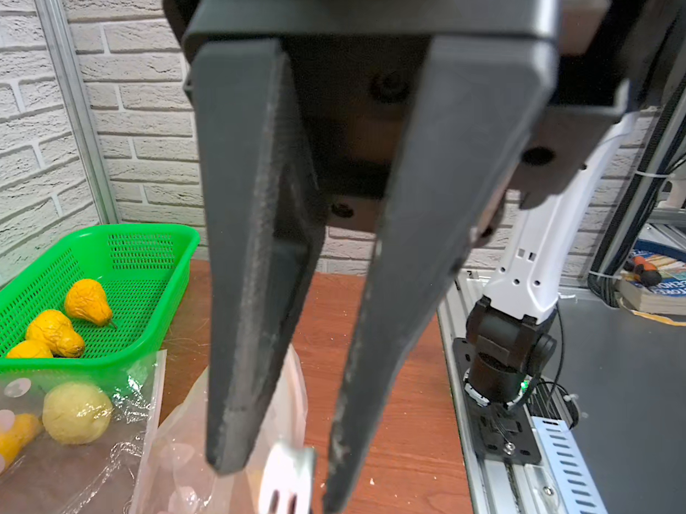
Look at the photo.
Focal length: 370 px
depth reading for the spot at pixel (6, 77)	21.7 in.
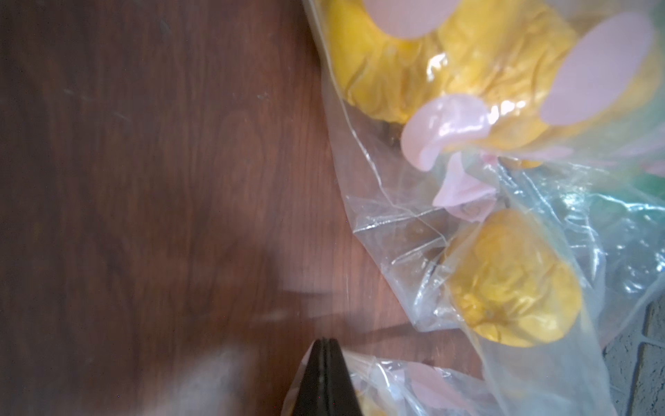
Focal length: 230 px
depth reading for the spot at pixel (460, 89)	2.5 in.
